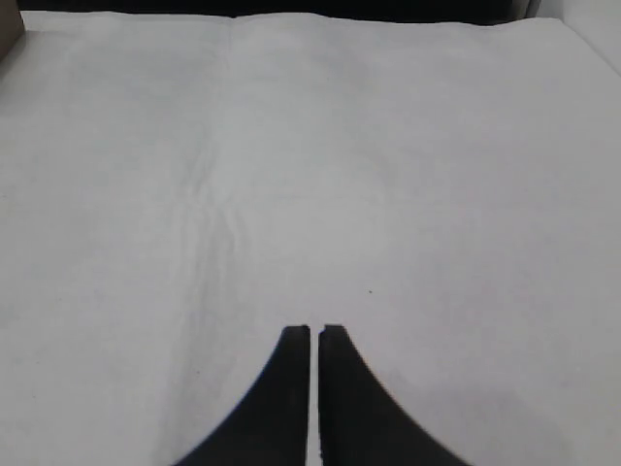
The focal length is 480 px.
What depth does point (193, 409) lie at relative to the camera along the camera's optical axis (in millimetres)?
216

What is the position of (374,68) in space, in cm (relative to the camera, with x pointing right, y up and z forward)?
(5.5, 13.1, 43.6)

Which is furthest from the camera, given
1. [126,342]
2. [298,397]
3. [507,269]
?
[507,269]

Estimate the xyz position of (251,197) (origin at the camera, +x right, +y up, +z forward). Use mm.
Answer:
(-42, 9, 319)

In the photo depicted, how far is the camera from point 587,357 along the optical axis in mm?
242

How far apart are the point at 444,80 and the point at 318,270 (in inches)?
9.42

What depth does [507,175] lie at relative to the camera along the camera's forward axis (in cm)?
33.9

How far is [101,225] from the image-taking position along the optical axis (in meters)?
0.29

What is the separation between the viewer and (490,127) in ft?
1.23

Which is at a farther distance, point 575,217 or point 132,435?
point 575,217

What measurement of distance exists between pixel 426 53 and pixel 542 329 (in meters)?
0.29

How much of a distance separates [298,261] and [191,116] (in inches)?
6.91

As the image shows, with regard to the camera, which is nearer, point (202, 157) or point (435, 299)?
point (435, 299)

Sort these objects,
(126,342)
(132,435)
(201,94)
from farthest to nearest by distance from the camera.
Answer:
(201,94) → (126,342) → (132,435)

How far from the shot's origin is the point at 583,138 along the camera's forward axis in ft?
1.21

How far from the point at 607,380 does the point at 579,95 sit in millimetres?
264

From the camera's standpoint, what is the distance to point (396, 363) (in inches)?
9.31

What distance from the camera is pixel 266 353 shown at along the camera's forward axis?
0.24 metres

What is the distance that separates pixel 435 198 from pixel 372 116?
100 mm

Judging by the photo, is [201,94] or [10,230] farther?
[201,94]

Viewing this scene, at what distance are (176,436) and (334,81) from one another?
1.030 ft

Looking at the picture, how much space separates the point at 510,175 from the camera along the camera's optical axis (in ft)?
1.11

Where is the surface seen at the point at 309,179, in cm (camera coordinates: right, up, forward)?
(-0.4, 2.3, 33.5)
